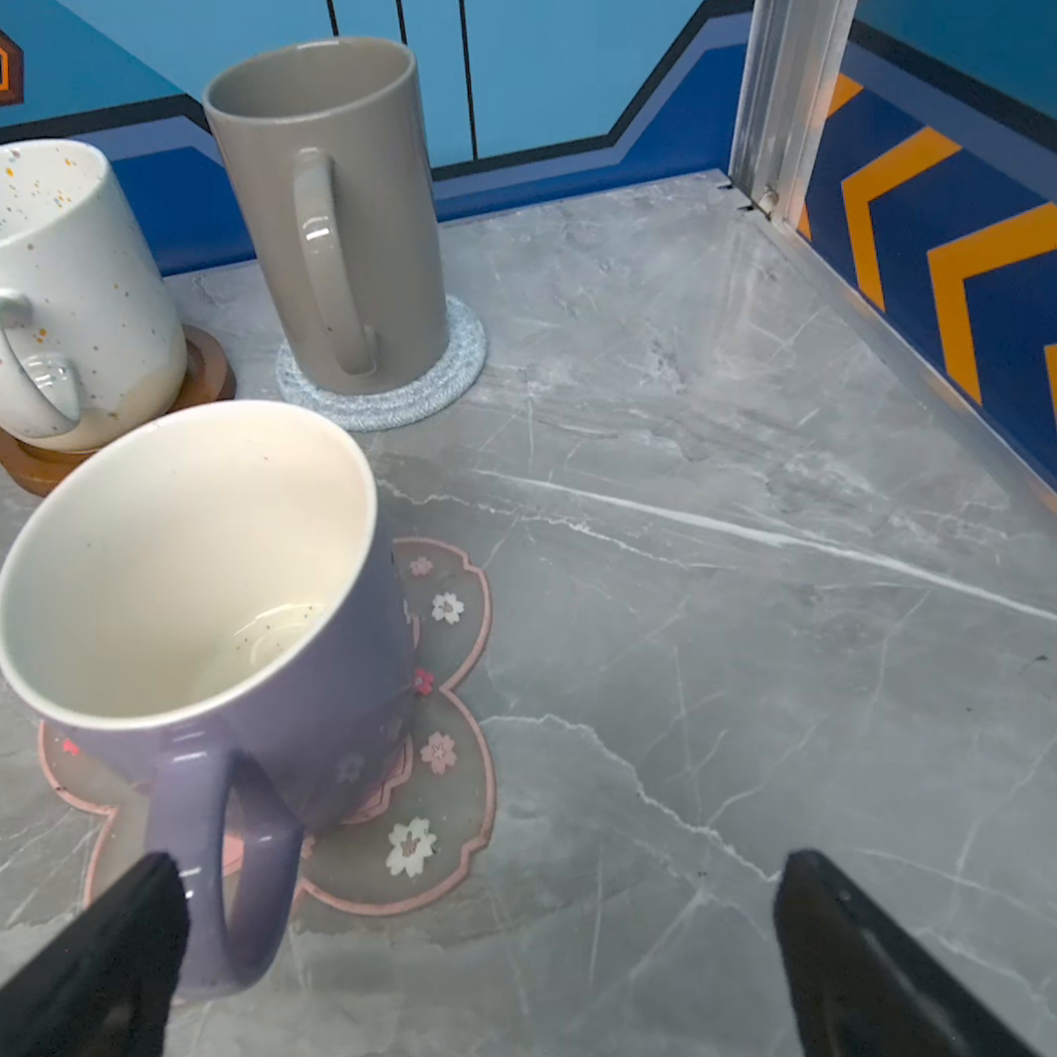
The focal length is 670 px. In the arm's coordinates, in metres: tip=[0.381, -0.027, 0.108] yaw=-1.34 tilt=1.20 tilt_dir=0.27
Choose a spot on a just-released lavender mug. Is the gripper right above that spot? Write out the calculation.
Just-released lavender mug: at (210, 647)
Going straight down, the gripper lands at: (511, 999)
Gap right in the image: about -0.096 m
Gap up in the image: about 0.091 m
Image right, in the arm's axes = (cos(yaw), sin(yaw)) = (cos(-1.34), sin(-1.34)) = (0.229, -0.973)
Image up, in the arm's axes = (-sin(yaw), cos(yaw)) = (0.973, 0.229)
Move = gap right * image right + gap up * image up = -0.096 * (0.229, -0.973) + 0.091 * (0.973, 0.229) = (0.067, 0.114) m
New position = tip + move = (0.381, -0.027) + (0.067, 0.114) = (0.448, 0.087) m
Length of the move = sqrt(0.067^2 + 0.114^2) = 0.132 m
Lined up (within 0.02 m)? 0.132 >= 0.02, so no
